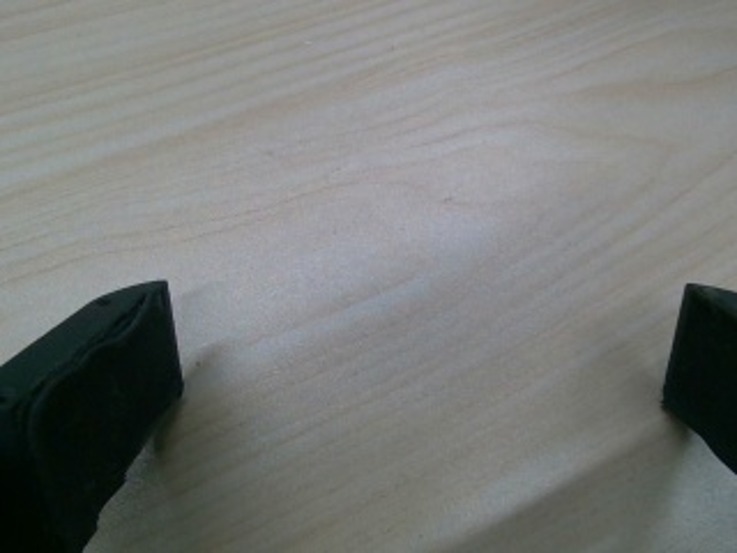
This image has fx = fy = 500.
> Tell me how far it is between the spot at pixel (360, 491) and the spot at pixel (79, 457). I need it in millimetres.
I'd say 46mm.
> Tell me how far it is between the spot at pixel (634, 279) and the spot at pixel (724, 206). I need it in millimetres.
I'd say 31mm.
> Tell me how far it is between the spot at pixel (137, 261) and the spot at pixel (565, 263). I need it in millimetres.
I'd say 94mm.
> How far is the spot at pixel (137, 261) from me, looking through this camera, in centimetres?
Maybe 11cm.
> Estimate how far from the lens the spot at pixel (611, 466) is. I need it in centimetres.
Depth: 9cm.
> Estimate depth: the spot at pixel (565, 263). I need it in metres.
I'd estimate 0.11m.
